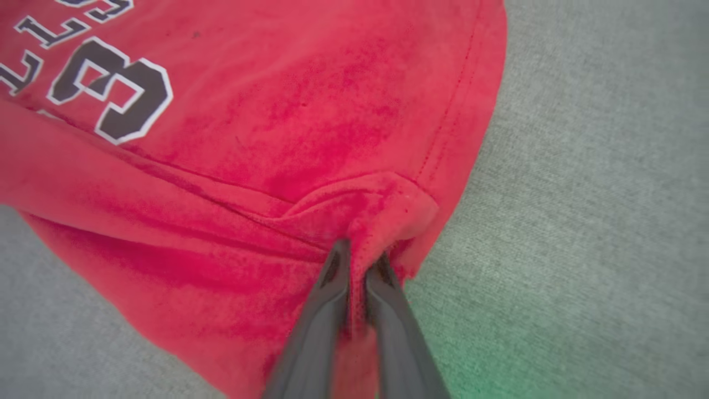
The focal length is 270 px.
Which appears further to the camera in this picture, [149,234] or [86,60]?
[86,60]

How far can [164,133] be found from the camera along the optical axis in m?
0.121

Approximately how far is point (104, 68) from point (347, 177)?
14.4cm

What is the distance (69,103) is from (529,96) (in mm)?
228

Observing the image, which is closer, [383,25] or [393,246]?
[393,246]

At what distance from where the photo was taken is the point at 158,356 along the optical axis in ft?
0.351

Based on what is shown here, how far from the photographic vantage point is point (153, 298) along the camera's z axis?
0.104m

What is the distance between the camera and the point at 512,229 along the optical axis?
0.107 meters

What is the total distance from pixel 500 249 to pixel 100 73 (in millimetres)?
210

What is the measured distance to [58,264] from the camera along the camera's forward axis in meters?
0.121

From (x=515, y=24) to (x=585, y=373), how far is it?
16.0 centimetres

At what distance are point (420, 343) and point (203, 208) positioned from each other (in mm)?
95

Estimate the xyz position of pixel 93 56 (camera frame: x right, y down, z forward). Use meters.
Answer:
(-0.141, -0.076, 0.140)

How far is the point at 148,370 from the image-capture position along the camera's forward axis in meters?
0.106

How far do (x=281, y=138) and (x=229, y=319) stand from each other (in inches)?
2.87

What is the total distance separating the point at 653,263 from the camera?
0.332 feet

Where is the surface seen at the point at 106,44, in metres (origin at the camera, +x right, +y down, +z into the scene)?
(-0.136, -0.085, 0.143)

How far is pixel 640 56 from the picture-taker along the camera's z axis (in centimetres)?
13.1

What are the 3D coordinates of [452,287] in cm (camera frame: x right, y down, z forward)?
(3.7, 3.4, 10.3)

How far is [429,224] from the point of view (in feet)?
0.343

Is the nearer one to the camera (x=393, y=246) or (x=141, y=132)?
(x=393, y=246)
